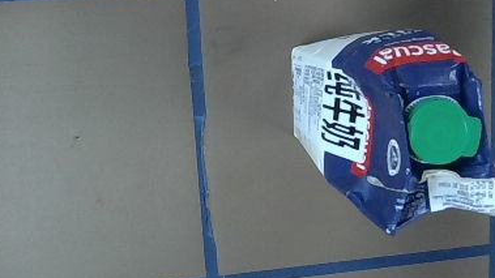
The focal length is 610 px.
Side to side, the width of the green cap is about 35 mm.
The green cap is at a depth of 284 mm.
